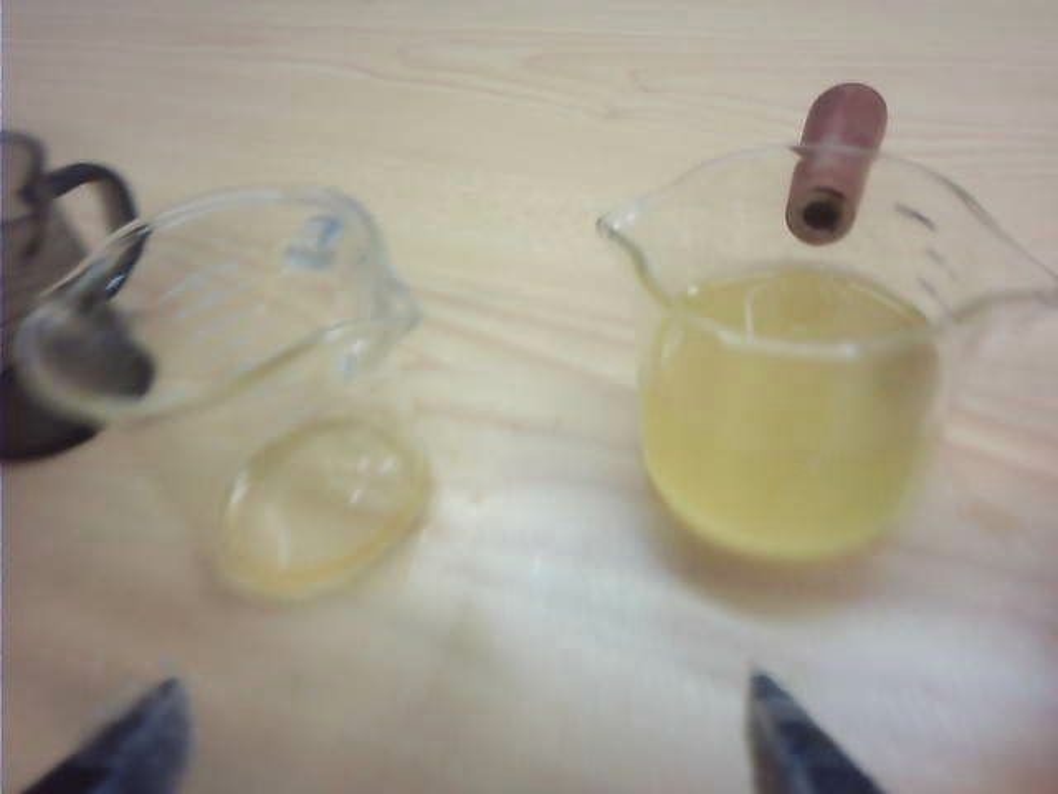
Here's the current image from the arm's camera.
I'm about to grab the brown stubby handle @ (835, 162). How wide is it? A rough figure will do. 2 cm
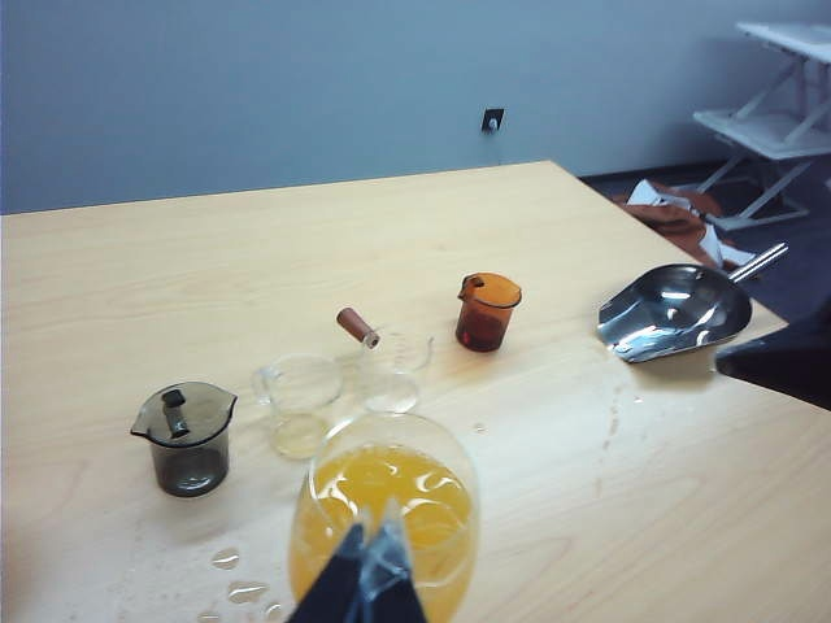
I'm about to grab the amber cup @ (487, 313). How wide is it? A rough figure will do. 5 cm
